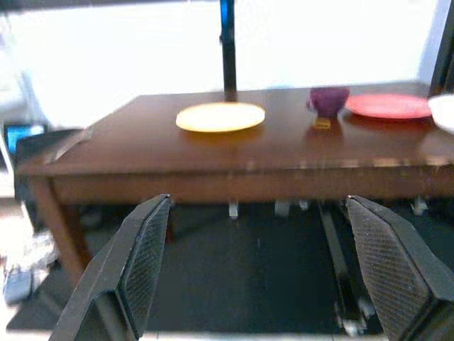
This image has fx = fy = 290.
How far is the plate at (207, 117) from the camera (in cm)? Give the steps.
True size ≈ 20.5 cm
Edges: (176, 117), (264, 117)
Size in the image = 264 - 176 = 88 px
Distance = focal length * true size / size in the image = 290 * 20.5 / 88 = 67.6 cm
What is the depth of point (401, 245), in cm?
7.6
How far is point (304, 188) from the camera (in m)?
0.482
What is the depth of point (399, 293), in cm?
7.7
